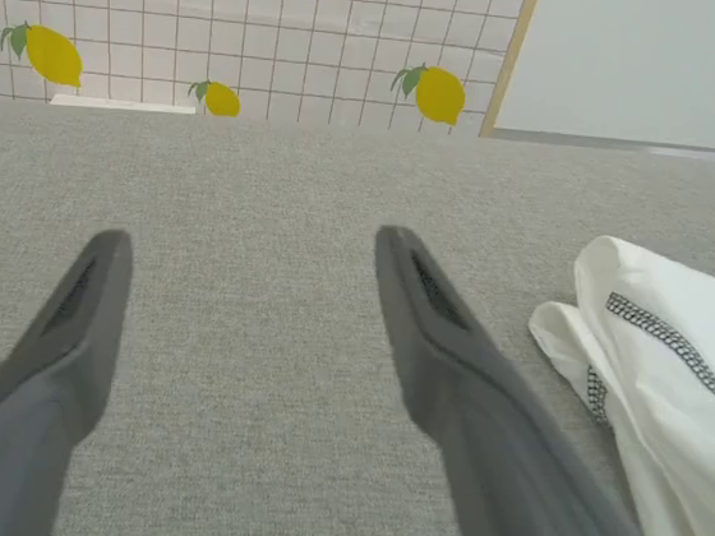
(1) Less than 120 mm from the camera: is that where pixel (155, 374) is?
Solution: no
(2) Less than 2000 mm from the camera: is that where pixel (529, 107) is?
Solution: yes
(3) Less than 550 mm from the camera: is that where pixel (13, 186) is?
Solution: yes
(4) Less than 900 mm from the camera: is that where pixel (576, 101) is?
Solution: no
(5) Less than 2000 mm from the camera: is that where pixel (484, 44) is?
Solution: yes
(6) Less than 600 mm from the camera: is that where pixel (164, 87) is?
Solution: no
